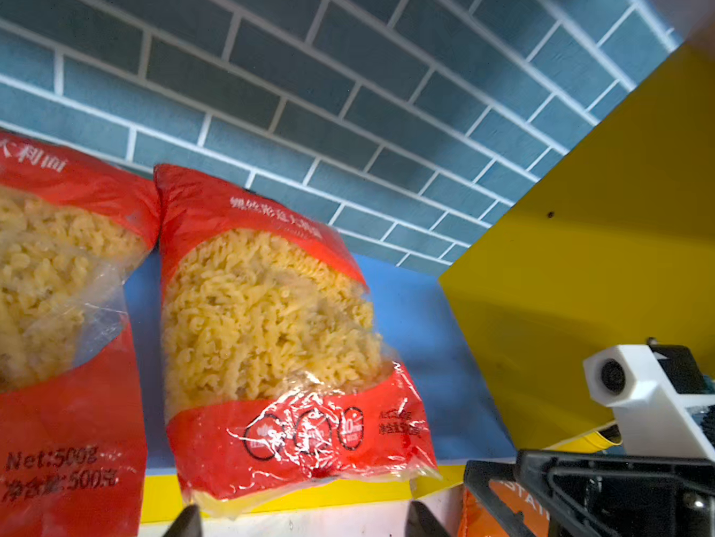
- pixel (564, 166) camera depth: 371 millimeters
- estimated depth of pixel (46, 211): 150 millimeters
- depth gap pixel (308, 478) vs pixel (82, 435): 64 millimeters
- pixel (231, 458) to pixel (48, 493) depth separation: 54 millimeters
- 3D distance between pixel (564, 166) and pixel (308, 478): 339 millimeters
